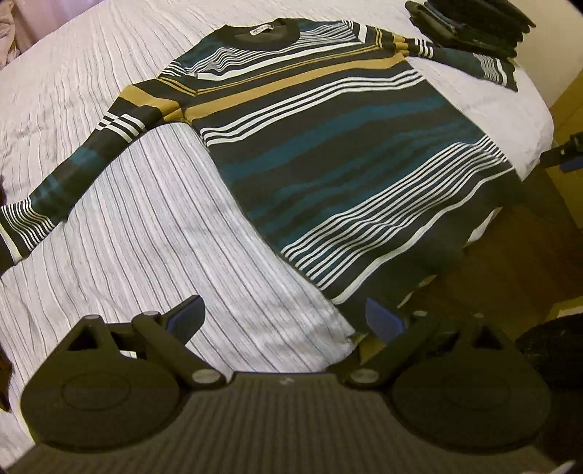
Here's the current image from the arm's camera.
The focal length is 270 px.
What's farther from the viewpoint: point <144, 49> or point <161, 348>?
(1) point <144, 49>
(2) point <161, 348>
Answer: (1) point <144, 49>
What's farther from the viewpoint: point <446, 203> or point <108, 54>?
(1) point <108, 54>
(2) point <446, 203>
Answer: (1) point <108, 54>
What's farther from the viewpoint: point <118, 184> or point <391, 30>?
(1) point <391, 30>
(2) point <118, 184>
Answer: (1) point <391, 30>
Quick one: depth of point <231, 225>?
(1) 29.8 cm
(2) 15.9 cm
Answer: (1) 29.8 cm
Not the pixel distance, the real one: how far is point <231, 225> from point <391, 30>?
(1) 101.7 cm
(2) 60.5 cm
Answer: (2) 60.5 cm
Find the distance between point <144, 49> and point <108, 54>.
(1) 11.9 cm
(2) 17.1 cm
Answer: (1) 11.9 cm
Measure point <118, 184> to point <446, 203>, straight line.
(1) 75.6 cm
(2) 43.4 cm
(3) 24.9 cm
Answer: (2) 43.4 cm
